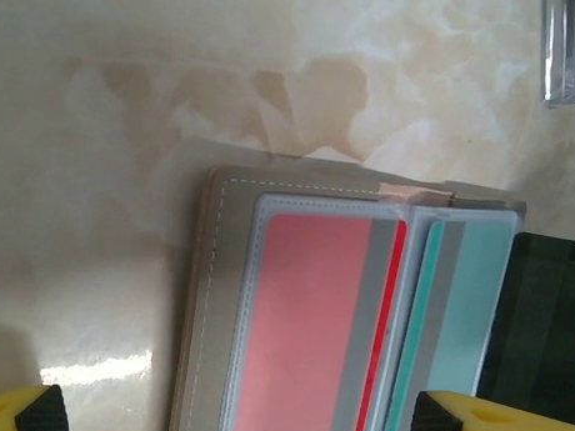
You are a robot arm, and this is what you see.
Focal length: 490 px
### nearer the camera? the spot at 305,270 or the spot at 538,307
the spot at 305,270

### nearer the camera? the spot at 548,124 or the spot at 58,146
the spot at 58,146

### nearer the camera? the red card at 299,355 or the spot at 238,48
the spot at 238,48

